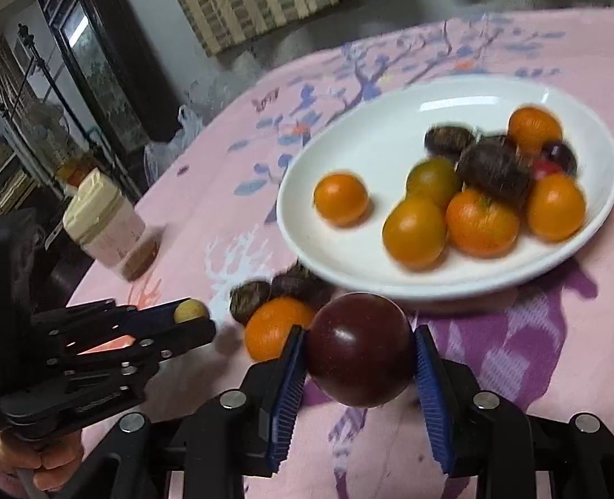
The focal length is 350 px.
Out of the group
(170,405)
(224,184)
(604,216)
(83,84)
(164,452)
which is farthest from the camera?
(83,84)

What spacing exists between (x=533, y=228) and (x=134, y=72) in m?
1.713

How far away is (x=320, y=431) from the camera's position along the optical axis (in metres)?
0.169

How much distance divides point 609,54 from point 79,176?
119.53 inches

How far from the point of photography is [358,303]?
11.3cm

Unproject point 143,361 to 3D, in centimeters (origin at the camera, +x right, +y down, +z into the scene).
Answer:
(-9.0, 5.9, 16.7)

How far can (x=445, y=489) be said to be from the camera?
11.9cm

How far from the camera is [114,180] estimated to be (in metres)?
2.042

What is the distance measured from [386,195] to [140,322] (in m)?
0.203

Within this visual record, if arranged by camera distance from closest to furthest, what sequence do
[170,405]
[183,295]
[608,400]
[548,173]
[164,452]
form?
[164,452]
[608,400]
[548,173]
[170,405]
[183,295]

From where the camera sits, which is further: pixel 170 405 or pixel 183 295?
pixel 183 295

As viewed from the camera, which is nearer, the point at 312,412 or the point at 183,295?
the point at 312,412

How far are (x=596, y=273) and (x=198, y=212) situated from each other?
399 mm

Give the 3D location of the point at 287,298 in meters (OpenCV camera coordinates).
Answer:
(-0.012, 0.029, 0.203)

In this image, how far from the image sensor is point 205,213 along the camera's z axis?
39.8 centimetres

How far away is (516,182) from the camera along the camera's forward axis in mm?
150

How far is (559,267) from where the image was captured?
0.508 ft

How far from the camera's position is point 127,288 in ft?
1.275

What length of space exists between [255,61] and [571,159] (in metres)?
1.346

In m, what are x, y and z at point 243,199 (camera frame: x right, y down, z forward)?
(-0.071, -0.054, 0.378)

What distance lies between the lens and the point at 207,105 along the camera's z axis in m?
1.386

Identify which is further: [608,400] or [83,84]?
[83,84]

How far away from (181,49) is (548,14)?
1473 mm
